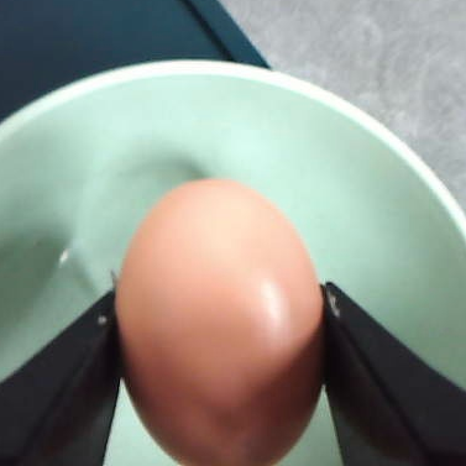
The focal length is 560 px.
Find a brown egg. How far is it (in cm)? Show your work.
Location: (218, 293)
Edge pixels: (118, 322), (320, 322)
Apparent size = 320 - 118 = 202 px
Real size ~ 3.8 cm
Distance = focal length * real size / apparent size = 560 * 3.8 / 202 = 10.5 cm
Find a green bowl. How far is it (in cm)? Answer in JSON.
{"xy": [15, 242], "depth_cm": 14.4}
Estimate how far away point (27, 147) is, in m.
0.13
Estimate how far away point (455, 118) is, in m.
0.23
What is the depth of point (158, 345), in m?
0.10
